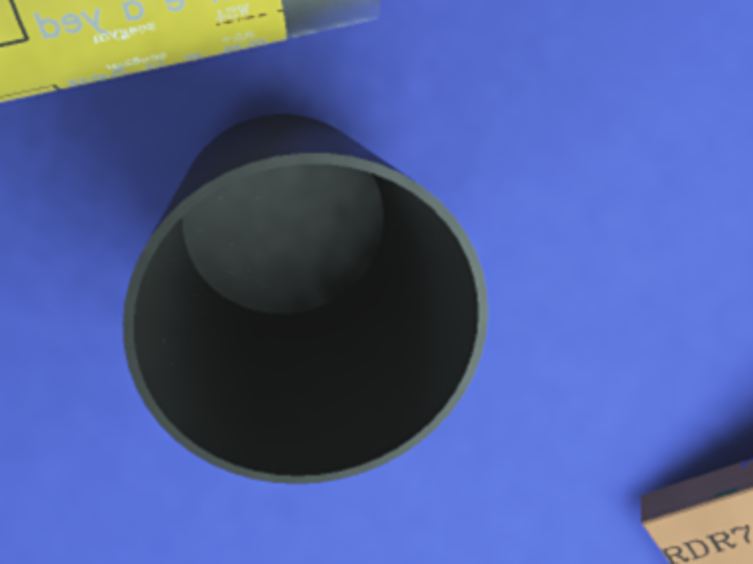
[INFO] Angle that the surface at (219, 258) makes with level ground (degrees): 0
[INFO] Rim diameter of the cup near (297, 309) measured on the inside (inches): 2.1
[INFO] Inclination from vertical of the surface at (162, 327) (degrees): 9
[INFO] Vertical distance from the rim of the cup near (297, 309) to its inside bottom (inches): 1.9
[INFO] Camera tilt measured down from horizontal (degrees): 65
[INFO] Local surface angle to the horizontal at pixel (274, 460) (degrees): 81
